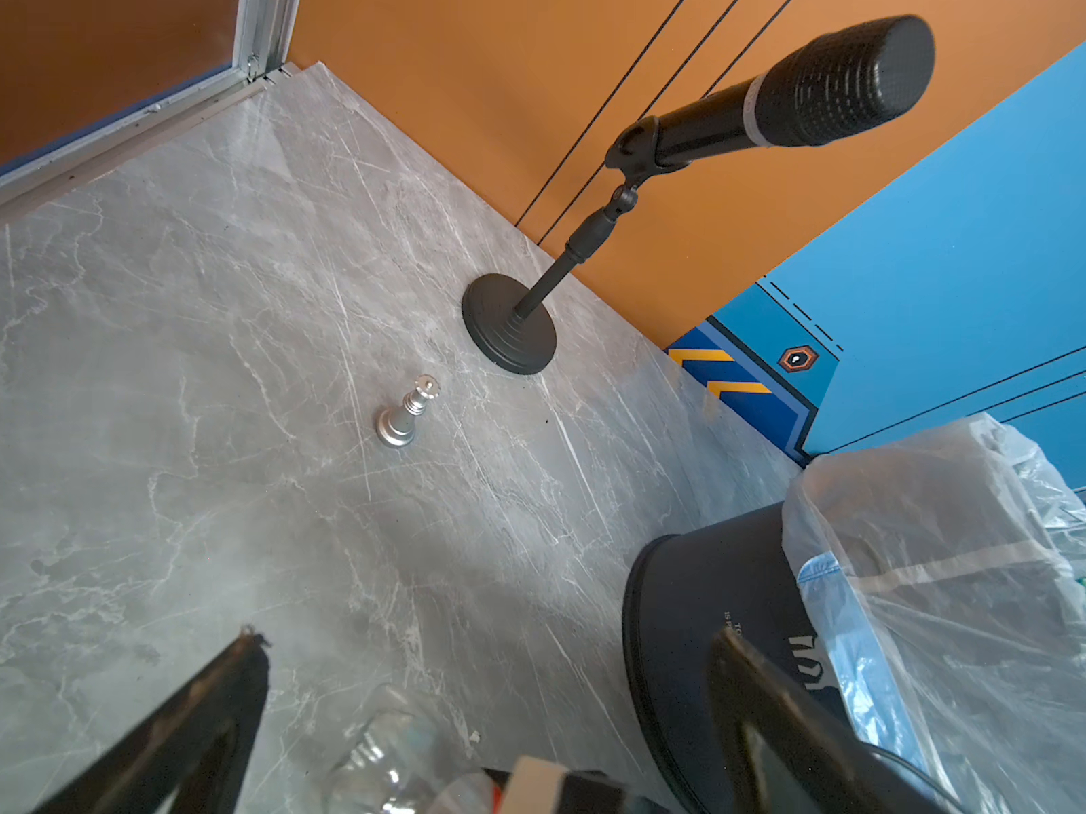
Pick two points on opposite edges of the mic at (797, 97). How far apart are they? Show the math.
Physical size ≈ 20.6 cm
Endpoints: (605, 161), (934, 53)
Apparent size = √((934 − 605)² + (161 − 53)²) = 346 px
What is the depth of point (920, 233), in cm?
49.3
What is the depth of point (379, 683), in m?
0.277
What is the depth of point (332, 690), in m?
0.262
